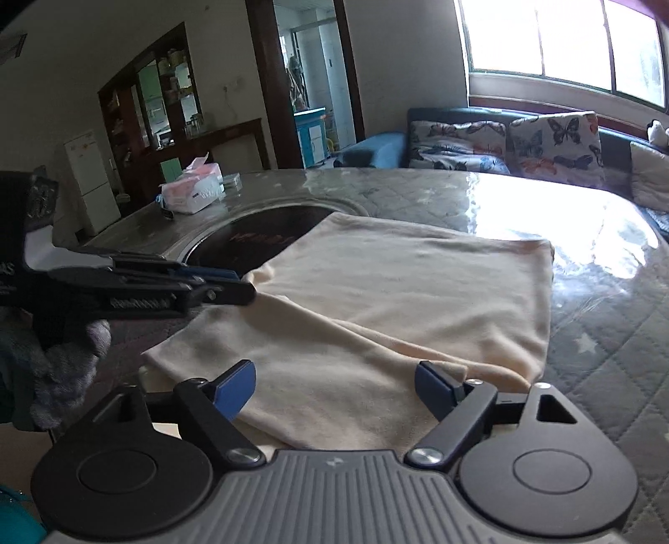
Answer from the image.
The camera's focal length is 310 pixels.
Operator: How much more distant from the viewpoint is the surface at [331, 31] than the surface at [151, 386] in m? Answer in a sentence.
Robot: Along the depth axis, the surface at [331, 31] lies beyond the surface at [151, 386] by 3.01 metres.
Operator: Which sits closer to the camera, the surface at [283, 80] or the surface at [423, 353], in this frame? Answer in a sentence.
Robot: Comparing the surface at [283, 80] and the surface at [423, 353], the smaller distance from the camera belongs to the surface at [423, 353].
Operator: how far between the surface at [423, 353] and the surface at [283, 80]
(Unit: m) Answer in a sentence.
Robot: As the crow flies, the surface at [423, 353] to the surface at [283, 80] is 2.81 metres.
